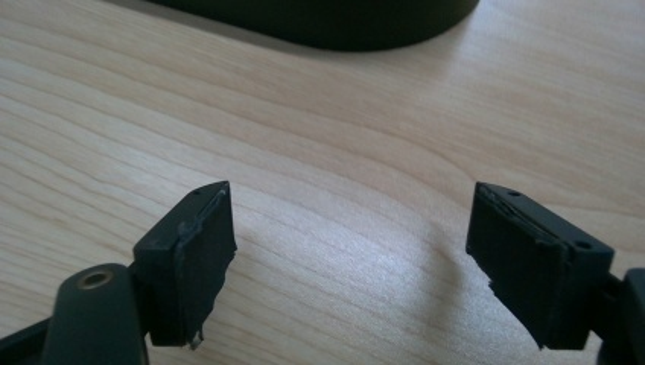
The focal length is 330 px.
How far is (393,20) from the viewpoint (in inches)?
5.45

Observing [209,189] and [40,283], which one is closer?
[209,189]

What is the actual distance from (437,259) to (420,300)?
15mm

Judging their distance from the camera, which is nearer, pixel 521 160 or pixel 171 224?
pixel 171 224

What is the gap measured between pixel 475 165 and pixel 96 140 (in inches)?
5.85

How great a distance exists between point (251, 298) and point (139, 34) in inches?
5.26

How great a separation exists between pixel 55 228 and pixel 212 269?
0.076 meters

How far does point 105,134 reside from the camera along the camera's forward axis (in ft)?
0.429

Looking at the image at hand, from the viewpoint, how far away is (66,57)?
0.148 meters

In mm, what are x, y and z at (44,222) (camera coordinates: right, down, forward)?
(-97, 14, 115)

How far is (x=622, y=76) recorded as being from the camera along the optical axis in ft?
0.483

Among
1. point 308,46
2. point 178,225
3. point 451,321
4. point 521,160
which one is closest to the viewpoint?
point 178,225

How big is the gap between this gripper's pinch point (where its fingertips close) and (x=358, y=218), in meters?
0.009

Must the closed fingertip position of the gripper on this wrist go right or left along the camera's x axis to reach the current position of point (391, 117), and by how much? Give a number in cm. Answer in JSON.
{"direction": "right", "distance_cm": 2.0}

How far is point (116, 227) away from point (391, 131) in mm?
108

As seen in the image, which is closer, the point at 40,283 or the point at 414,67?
the point at 40,283

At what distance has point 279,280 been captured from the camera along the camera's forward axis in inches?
4.26

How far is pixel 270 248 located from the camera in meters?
0.113

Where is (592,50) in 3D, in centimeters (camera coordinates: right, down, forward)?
(12.7, -6.2, 15.4)

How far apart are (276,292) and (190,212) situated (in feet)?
0.151

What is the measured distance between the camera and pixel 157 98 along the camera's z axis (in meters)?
0.139

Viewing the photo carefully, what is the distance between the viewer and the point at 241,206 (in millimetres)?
119

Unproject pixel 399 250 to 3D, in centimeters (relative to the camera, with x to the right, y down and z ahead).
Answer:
(2.6, 2.3, 11.3)

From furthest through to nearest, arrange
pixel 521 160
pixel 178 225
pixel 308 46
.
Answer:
pixel 308 46 > pixel 521 160 > pixel 178 225

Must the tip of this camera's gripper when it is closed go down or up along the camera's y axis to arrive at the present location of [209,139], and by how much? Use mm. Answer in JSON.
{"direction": "up", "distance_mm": 24}

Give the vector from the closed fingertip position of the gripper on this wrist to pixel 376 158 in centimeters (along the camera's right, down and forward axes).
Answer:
(1.2, -1.5, 1.5)

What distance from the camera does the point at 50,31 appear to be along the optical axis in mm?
154
